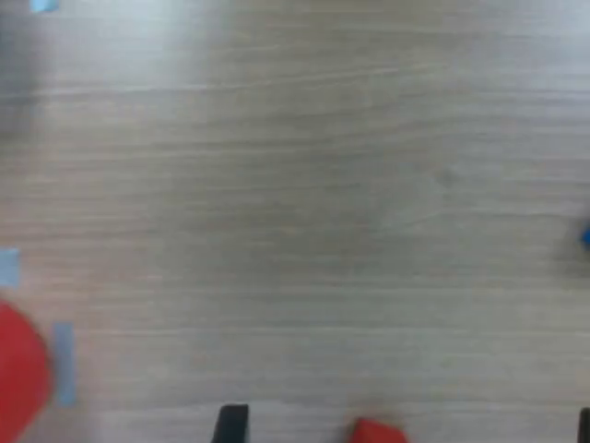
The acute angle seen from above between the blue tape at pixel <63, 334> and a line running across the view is 88 degrees.
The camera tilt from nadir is 10 degrees.
